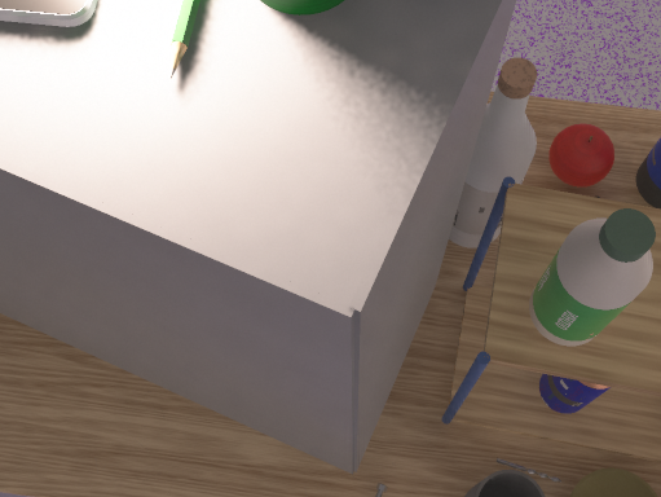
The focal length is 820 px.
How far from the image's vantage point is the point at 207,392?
76.1 centimetres

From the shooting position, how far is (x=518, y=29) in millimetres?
1848

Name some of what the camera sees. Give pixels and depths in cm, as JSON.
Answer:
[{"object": "bottle", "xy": [497, 152], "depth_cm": 75.0}]

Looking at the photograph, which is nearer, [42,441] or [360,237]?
[360,237]

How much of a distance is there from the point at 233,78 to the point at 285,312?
10.7 cm

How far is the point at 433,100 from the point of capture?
1.190 ft

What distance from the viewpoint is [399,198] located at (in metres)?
0.345

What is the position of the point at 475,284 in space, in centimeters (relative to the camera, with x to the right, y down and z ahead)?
(16.4, 4.0, 92.7)

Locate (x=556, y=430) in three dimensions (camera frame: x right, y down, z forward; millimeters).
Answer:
(236, 189, 854)

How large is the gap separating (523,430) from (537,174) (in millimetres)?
306

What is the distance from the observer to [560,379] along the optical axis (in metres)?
0.782

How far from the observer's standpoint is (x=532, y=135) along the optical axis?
0.765 meters

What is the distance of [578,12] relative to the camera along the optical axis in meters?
1.860

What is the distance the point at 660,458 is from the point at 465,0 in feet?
2.067

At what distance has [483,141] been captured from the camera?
75.0 cm

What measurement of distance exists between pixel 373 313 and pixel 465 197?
47.8 cm
